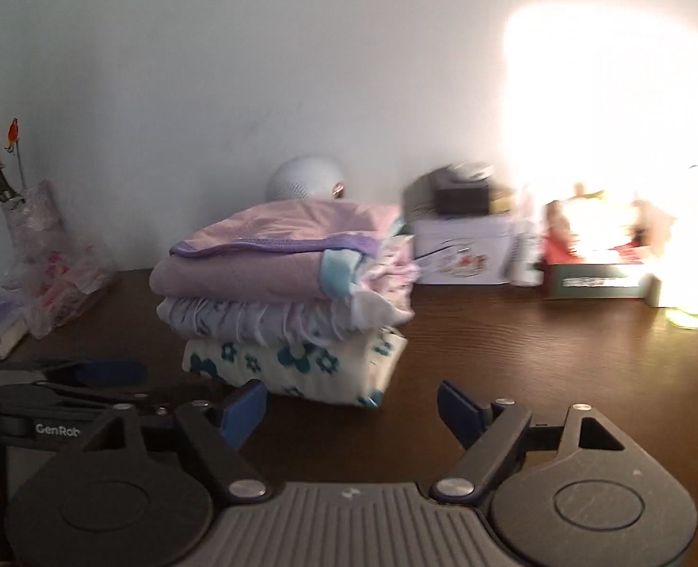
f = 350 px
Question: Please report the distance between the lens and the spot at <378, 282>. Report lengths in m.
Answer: Depth: 0.195 m.

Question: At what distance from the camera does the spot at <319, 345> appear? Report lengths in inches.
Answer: The camera is 8.0 in from the spot at <319, 345>.

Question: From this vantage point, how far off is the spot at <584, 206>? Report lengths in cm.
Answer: Roughly 30.5 cm.

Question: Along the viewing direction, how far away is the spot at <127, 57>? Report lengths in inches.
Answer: Around 14.6 in.

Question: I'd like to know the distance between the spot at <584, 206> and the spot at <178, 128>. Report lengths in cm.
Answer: Close to 51.2 cm.

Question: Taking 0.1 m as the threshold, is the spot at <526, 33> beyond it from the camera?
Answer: Yes.

